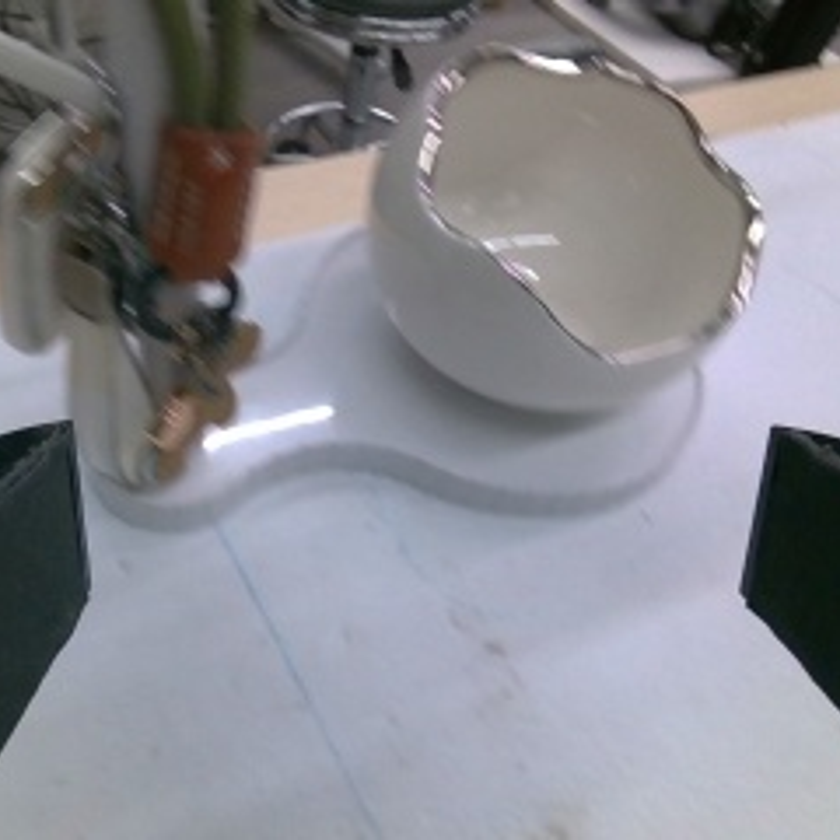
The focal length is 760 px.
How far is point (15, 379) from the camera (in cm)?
29.2
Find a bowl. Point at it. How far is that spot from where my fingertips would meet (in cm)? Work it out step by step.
Where the fingertips would meet: pixel (404, 470), depth ≈ 11.4 cm
Bowl: pixel (561, 225), depth ≈ 31.4 cm
Ahead = object depth − fingertip depth = 31.4 − 11.4 = 20.0 cm
Right of the fingertips ≈ 8.2 cm
Down from the fingertips ≈ -8.8 cm
Total distance = √(ahead² + right² + down²) = √(20.0² + 8.2² + (-8.8)²) = 23.3 cm
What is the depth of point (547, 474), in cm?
27.4
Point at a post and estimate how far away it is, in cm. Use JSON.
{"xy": [103, 400], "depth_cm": 21.4}
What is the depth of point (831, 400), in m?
0.337
